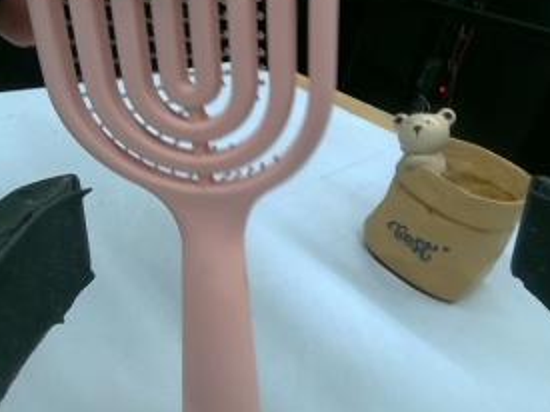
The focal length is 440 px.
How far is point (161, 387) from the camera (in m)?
0.193
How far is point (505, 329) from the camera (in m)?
0.253
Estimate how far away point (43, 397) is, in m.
0.181
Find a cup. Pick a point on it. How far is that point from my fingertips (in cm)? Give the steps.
Where the fingertips would meet: at (297, 203), depth ≈ 11.2 cm
Cup: at (447, 217), depth ≈ 24.0 cm
Forward = object depth - fingertip depth = 24.0 - 11.2 = 12.8 cm
Right of the fingertips ≈ 9.3 cm
Down from the fingertips ≈ 1.5 cm
Straight-line distance = √(forward² + right² + down²) = √(12.8² + 9.3² + 1.5²) = 15.9 cm
